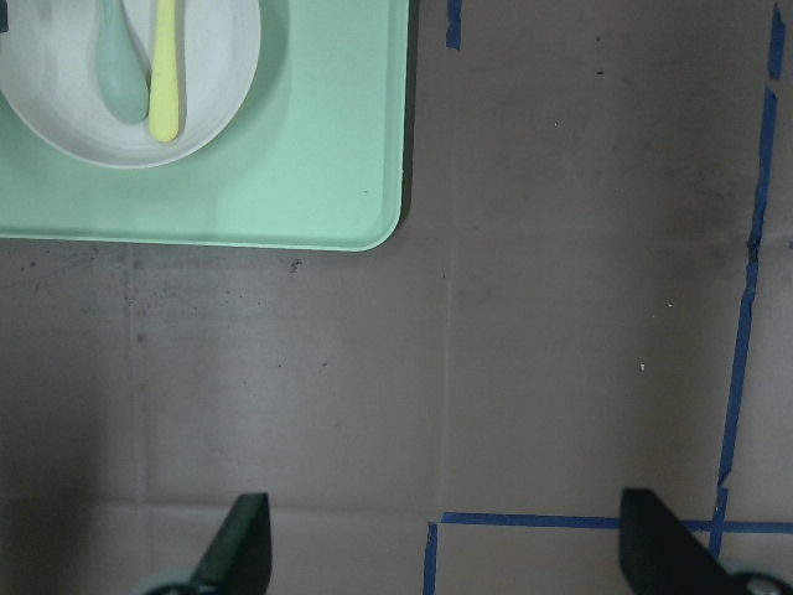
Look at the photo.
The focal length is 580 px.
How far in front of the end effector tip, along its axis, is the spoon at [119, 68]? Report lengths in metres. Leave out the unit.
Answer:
0.27
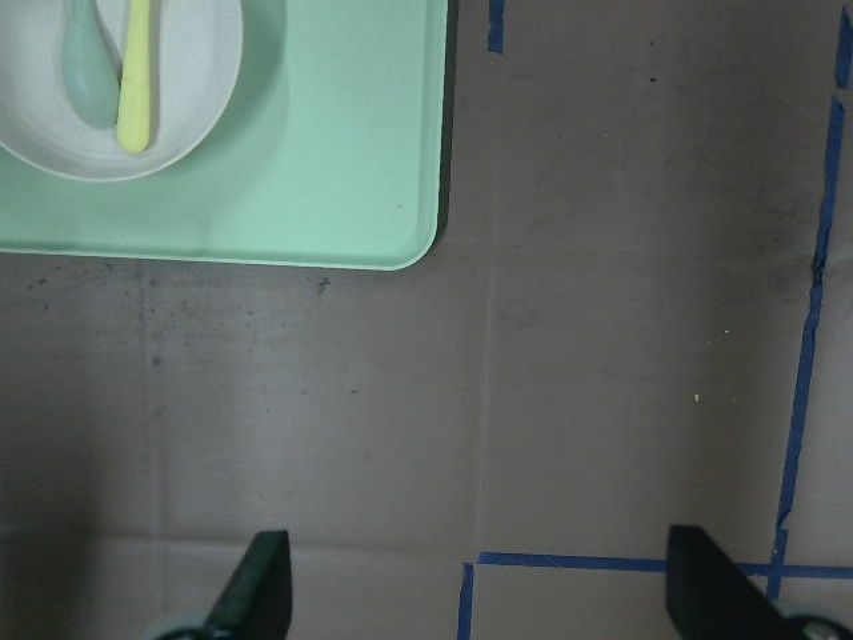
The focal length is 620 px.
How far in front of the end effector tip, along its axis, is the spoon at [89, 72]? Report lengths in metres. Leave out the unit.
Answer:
0.28
